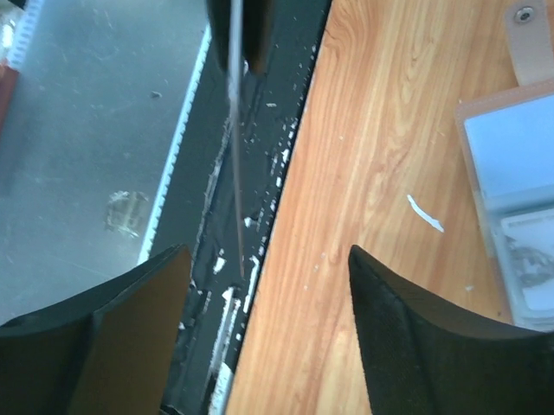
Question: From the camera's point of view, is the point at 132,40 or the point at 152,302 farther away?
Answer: the point at 132,40

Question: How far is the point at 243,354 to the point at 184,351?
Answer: 5.8 cm

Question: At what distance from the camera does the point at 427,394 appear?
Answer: 6.8 cm

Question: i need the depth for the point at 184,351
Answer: 31.7 cm

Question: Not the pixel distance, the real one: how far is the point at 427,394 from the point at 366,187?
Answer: 21.5 cm

